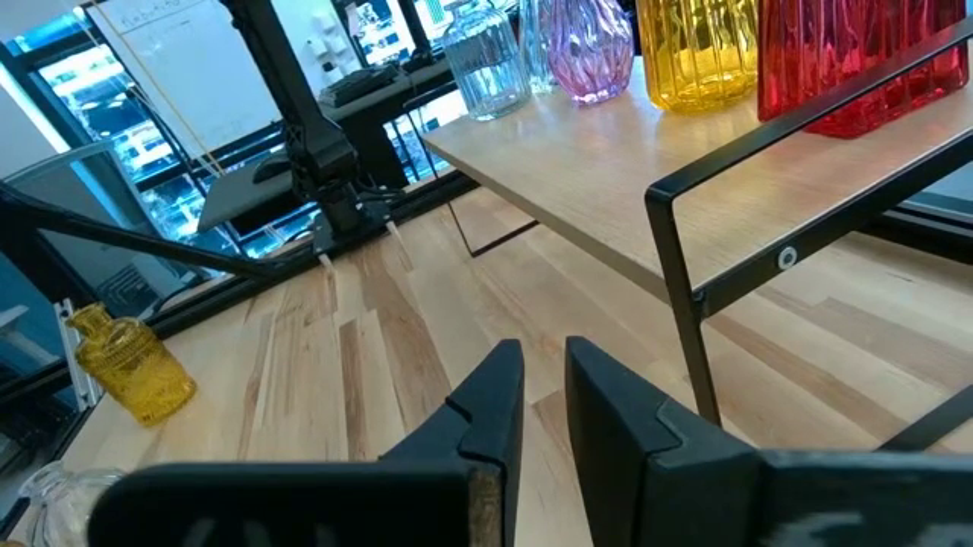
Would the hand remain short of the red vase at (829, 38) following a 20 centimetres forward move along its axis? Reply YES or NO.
NO
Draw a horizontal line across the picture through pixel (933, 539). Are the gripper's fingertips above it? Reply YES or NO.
YES
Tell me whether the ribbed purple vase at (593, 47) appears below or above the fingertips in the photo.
Above
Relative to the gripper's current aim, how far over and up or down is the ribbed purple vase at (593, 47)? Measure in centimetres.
Right: 5.7 centimetres; up: 8.4 centimetres
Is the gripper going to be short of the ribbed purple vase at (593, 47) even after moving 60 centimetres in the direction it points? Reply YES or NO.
NO
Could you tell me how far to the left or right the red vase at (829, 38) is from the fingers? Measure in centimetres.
Right: 11.7 centimetres
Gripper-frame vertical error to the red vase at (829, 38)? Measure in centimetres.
Up: 7.5 centimetres
